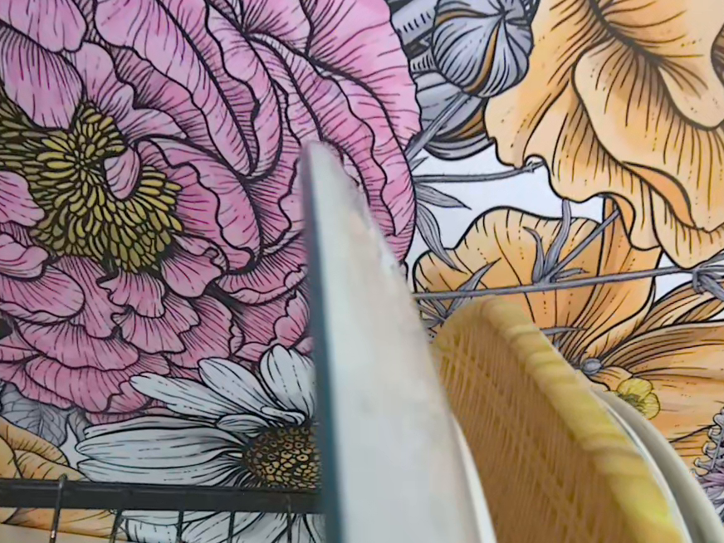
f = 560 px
[INFO] distance from the surface at (459, 173) to the surface at (467, 231): 3.3 centimeters
[INFO] depth reading for the surface at (540, 295): 36.4 centimeters
[INFO] depth reading for the surface at (548, 535): 13.7 centimeters
